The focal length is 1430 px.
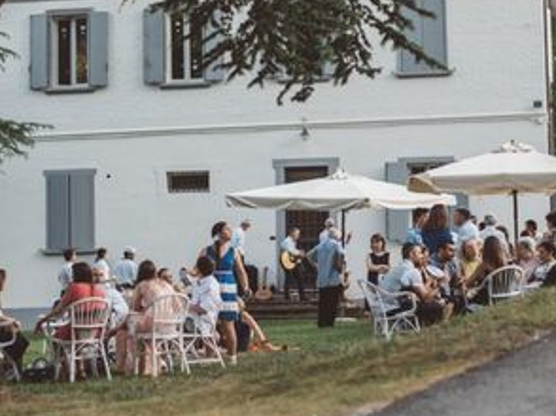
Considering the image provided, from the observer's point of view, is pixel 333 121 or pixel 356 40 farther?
pixel 333 121

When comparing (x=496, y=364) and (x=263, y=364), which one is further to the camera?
(x=263, y=364)

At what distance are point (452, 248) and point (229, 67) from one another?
738 centimetres

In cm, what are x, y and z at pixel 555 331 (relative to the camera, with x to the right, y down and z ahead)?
(162, 72, 841)

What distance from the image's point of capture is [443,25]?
2616 centimetres

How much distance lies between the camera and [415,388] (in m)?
7.19

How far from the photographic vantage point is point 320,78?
10671 mm

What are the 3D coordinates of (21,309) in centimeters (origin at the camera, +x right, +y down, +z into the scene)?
(-491, 194, 2759)

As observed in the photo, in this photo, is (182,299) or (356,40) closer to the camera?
(356,40)

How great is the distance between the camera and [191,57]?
1080cm

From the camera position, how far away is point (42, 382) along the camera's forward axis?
13278 mm

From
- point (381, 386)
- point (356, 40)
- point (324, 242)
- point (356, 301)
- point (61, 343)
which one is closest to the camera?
point (381, 386)

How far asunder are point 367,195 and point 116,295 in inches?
221

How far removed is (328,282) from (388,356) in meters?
11.2

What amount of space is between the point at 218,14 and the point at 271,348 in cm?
682

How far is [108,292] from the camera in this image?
14.9 meters

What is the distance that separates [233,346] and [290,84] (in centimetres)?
503

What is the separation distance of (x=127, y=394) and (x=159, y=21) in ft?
57.2

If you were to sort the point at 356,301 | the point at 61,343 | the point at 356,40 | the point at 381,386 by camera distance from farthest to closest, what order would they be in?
1. the point at 356,301
2. the point at 61,343
3. the point at 356,40
4. the point at 381,386

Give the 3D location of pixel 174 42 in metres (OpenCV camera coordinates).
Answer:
(-0.82, -1.31, 11.33)

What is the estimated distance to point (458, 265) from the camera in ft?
54.9

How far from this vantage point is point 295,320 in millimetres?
23506

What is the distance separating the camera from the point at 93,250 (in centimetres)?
2756
